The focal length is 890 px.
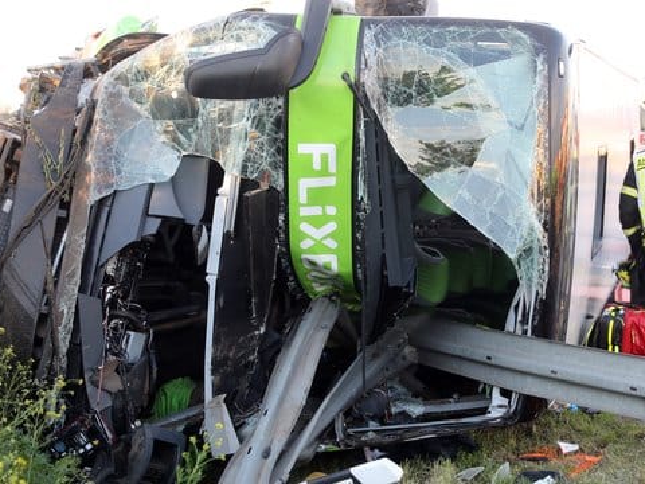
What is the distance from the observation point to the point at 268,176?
3.75 metres

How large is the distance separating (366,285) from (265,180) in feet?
2.00

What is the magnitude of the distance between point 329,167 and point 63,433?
1.57m

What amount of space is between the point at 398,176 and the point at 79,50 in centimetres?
333

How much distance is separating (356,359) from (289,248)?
0.72m

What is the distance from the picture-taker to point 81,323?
3.92m

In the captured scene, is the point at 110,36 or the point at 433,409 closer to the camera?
the point at 433,409

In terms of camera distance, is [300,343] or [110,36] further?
[110,36]

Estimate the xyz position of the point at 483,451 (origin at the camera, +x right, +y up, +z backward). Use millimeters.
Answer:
(817, -1063, -4513)

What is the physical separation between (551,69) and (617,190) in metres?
2.76

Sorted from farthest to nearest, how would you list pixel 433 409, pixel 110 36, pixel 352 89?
pixel 110 36
pixel 433 409
pixel 352 89

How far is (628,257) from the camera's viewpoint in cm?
615

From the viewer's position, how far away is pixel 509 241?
3.67 m

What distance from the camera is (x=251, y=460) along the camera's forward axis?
364 cm

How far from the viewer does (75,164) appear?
164 inches

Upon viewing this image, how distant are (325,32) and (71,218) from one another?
1.41 metres

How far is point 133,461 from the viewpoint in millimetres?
3733

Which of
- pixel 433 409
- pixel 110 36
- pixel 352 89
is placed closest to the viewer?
pixel 352 89

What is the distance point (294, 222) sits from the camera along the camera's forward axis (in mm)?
3732

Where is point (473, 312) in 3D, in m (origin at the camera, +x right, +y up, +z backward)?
(0.80, -0.37, -4.68)

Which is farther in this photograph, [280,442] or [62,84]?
[62,84]

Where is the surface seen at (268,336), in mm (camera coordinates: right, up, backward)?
(-253, -442, -4181)

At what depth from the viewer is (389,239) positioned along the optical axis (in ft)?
12.1
